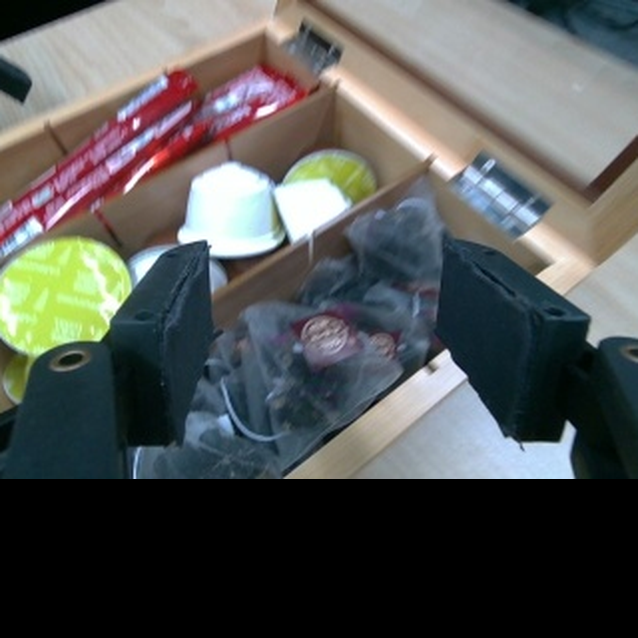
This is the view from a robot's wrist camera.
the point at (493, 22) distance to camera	0.393 m
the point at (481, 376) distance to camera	0.087 m
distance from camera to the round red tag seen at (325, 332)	0.159 m
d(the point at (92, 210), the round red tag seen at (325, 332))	0.117 m
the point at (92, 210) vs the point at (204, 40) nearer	the point at (92, 210)
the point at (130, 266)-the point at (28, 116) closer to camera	the point at (130, 266)
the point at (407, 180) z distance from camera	0.199 m
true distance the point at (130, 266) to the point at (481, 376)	0.157 m
